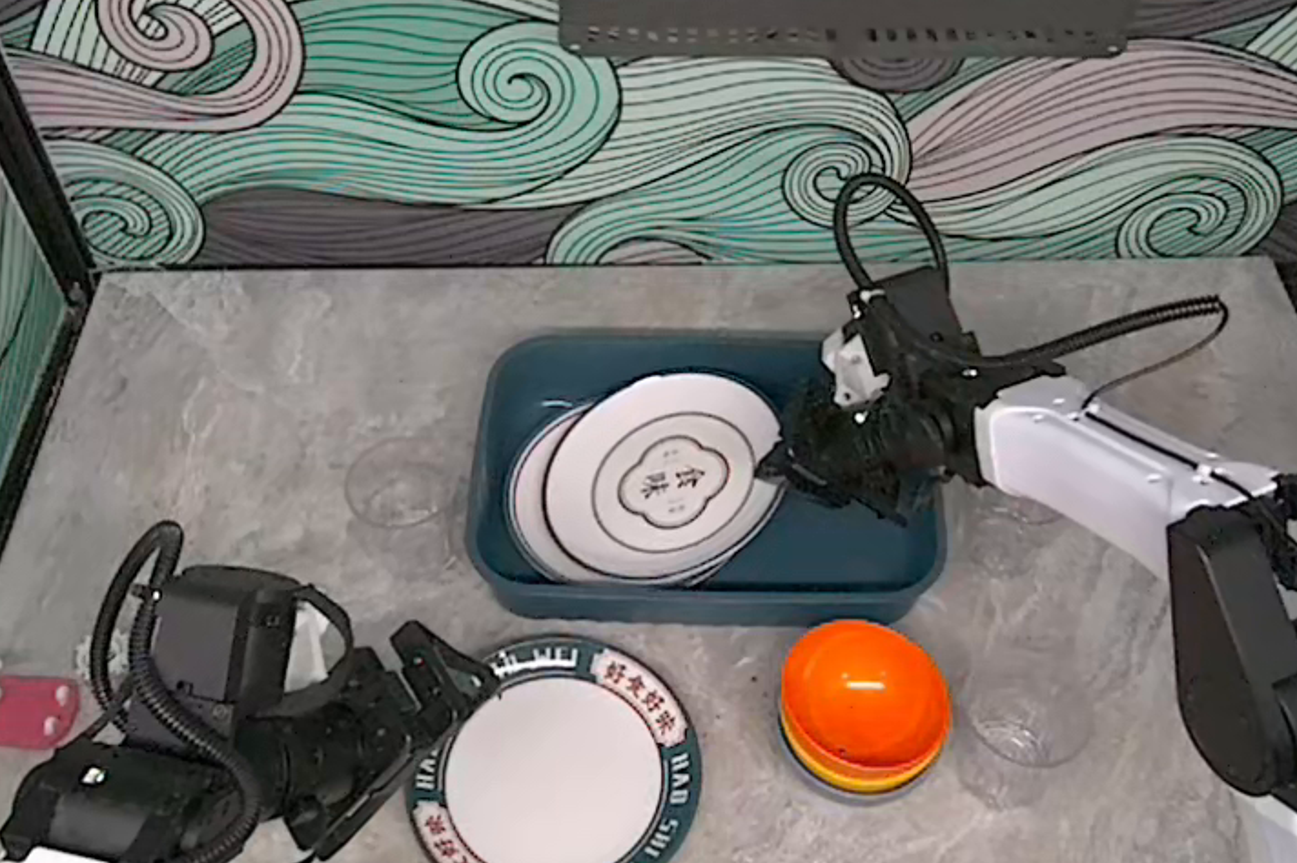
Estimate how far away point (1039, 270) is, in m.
1.270
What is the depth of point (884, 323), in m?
0.841
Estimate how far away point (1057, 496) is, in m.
0.709
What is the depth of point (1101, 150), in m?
1.205
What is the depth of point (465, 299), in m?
1.232
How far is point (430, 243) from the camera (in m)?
1.255
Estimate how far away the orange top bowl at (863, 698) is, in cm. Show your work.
Edge pixels: (803, 638), (923, 758)
Physical size ≈ 10.9 cm
Apparent size = √((923 - 803)² + (758 - 638)²) = 170 px
Focal length ≈ 1320 px
Depth = focal length · physical size / apparent size = 1320 · 10.9 / 170 = 84.6 cm
